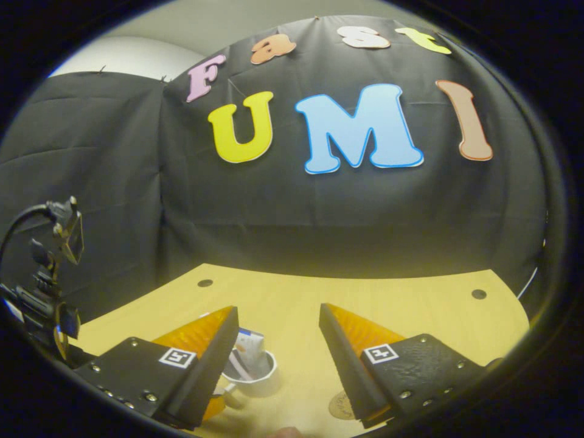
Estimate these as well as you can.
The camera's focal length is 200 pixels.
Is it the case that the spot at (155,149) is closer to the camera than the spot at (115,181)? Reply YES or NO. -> NO
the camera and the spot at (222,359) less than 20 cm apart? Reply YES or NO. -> YES
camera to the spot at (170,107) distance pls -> around 77.0 cm
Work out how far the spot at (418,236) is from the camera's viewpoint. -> around 49.1 cm
